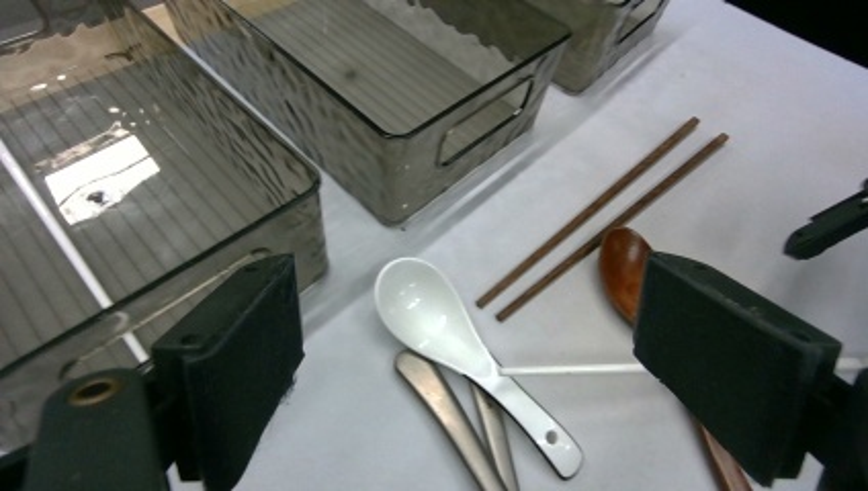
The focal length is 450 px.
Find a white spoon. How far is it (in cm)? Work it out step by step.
Position in the image: (420, 307)
Edge pixels: (382, 270), (578, 465)
Apparent size = sqrt((578 - 382)**2 + (465 - 270)**2) = 276 px
True size ~ 13.4 cm
Depth = focal length * true size / apparent size = 450 * 13.4 / 276 = 21.8 cm
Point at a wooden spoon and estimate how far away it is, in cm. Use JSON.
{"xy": [625, 250], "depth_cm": 25.9}
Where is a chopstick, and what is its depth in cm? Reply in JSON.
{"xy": [715, 144], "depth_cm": 34.2}
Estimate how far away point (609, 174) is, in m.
0.319
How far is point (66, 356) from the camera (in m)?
0.151
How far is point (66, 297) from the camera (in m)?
0.228
